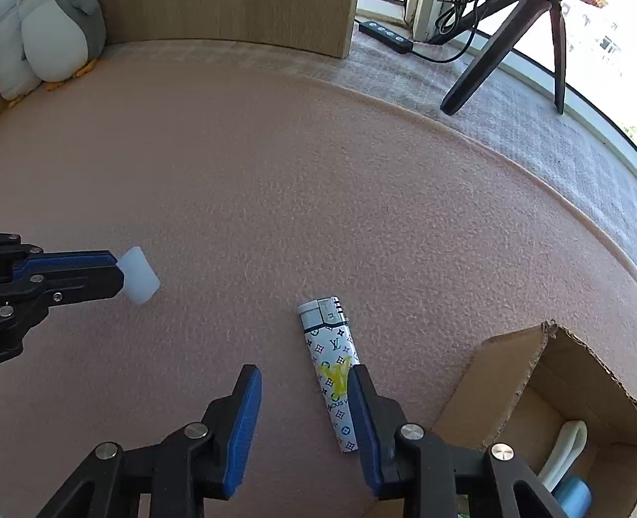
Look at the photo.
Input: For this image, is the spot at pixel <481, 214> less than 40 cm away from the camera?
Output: yep
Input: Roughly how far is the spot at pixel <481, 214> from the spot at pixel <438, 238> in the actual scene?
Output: 4.4 cm
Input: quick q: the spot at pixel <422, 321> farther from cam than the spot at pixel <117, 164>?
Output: nope
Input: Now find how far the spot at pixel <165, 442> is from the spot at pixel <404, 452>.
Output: 6.6 cm
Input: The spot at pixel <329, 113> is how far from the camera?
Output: 22.5 cm
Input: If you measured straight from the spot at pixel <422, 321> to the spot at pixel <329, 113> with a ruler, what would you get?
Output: 17.0 cm
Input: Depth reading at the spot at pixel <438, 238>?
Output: 18.6 cm
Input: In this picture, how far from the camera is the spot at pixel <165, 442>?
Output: 6.4 cm
